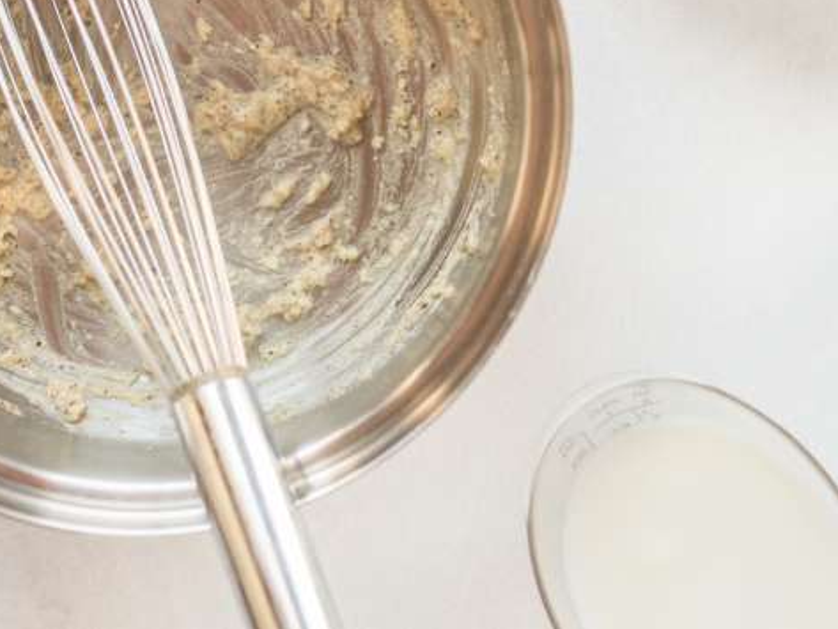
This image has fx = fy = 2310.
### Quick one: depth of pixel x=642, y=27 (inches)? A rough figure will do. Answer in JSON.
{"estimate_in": 26}

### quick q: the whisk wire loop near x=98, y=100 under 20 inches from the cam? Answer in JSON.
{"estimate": false}

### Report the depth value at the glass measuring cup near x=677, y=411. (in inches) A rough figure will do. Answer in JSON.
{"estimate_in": 25}

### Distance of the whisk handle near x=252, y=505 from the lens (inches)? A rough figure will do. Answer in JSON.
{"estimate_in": 20}

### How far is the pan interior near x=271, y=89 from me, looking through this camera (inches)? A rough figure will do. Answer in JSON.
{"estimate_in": 25}

